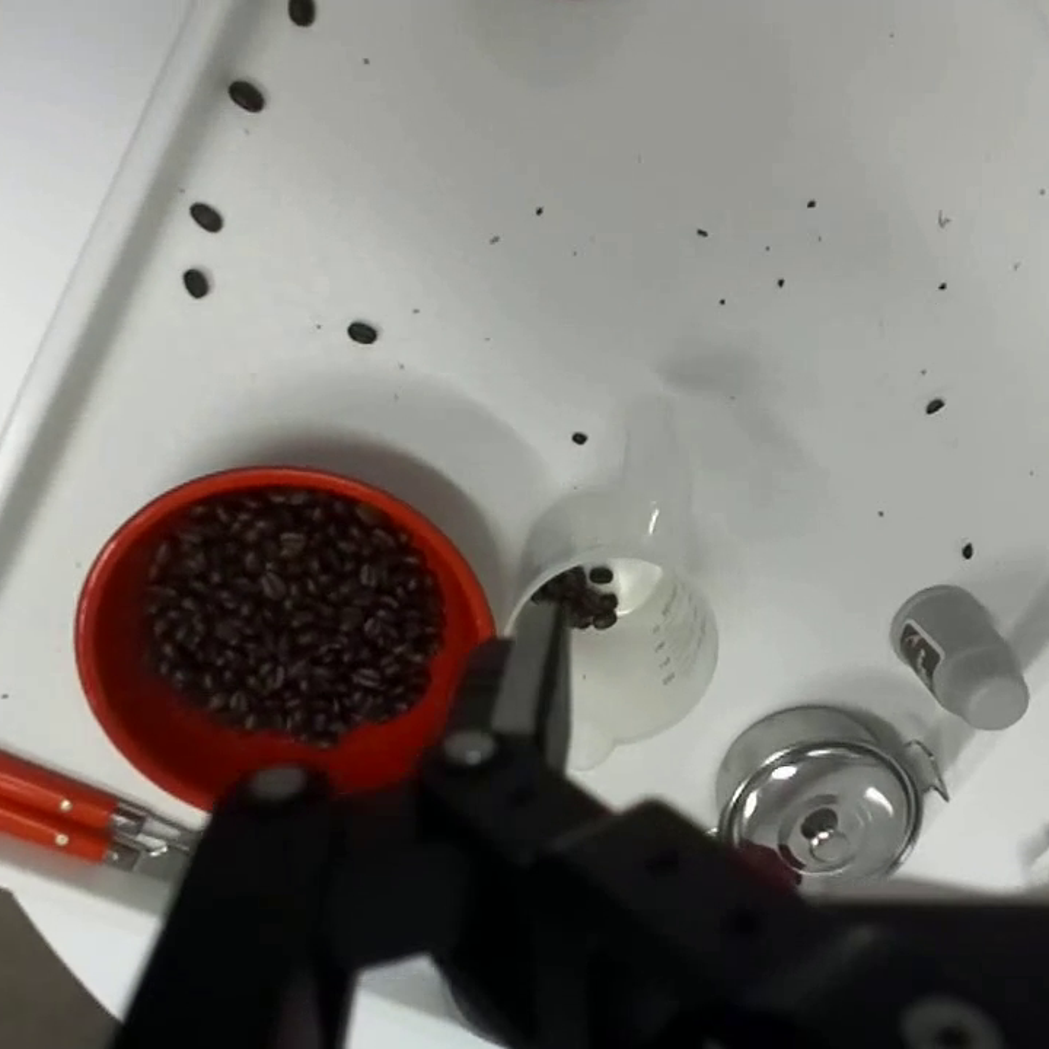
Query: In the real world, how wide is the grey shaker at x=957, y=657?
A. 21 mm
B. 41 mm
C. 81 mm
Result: B
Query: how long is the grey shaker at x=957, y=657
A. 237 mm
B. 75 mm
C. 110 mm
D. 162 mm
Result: B
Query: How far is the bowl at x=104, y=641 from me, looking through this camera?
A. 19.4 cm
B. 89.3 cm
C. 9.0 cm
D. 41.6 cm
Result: D
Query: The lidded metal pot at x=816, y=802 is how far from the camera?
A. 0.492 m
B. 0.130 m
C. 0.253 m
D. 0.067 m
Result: A
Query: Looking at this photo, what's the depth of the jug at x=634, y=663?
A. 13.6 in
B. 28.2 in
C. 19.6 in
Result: C
